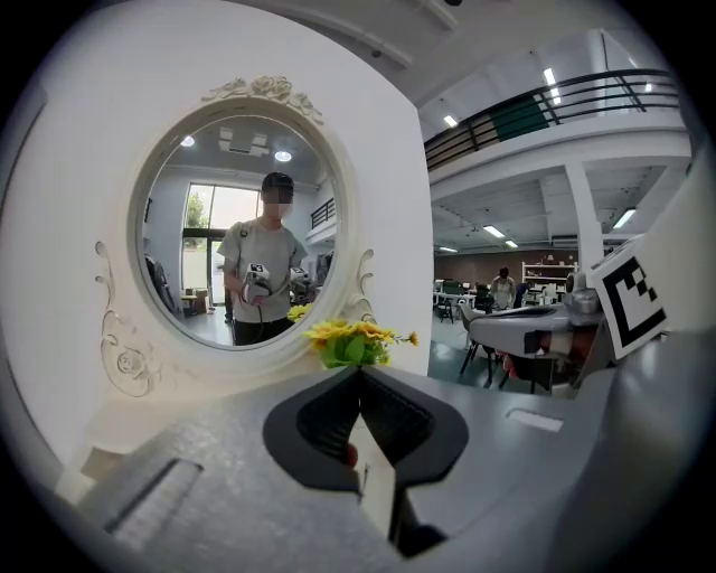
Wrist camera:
Would you say the sunflowers at pixel <349, 339> lies more than 20 cm from where the camera is?
yes

Which is farther from the spot the photo was taken from, point <468, 407> or point <393, 168>?
point <393, 168>

Depth check: which is nearer the camera, point <449, 350> or point <242, 177>?
point <242, 177>

Hey, which is nearer the camera, point <399, 177> or point <416, 142>?
point <399, 177>

